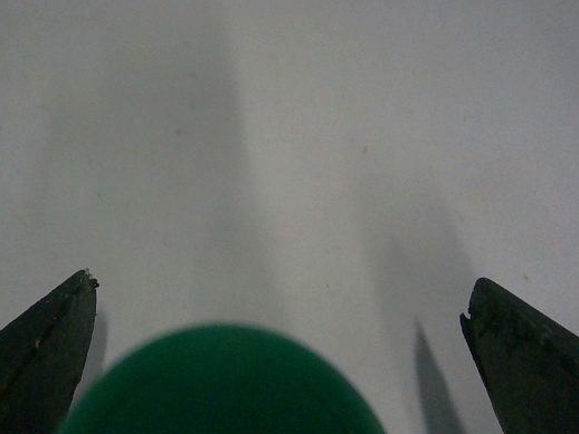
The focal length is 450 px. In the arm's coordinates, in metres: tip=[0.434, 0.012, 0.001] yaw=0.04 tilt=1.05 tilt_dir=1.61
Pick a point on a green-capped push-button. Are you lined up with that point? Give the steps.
Green-capped push-button: at (222, 388)
Where the gripper would land if lowered straight down: (273, 320)
Gap right in the picture ≈ -0.012 m
Gap up in the picture ≈ -0.024 m
Picture right, in the arm's axes = (cos(yaw), sin(yaw)) = (cos(0.04), sin(0.04)) = (0.999, 0.040)
Picture up, in the arm's axes = (-sin(yaw), cos(yaw)) = (-0.040, 0.999)
Move = gap right × picture right + gap up × picture up = -0.012 × (0.999, 0.040) + (-0.024) × (-0.040, 0.999) = (-0.011, -0.024) m
Goal = tip + move = (0.434, 0.012) + (-0.011, -0.024) = (0.423, -0.012) m
Length of the move = √((-0.011)² + (-0.024)²) = 0.026 m
Lined up (within 0.02 m)? 0.026 ≥ 0.02, so no
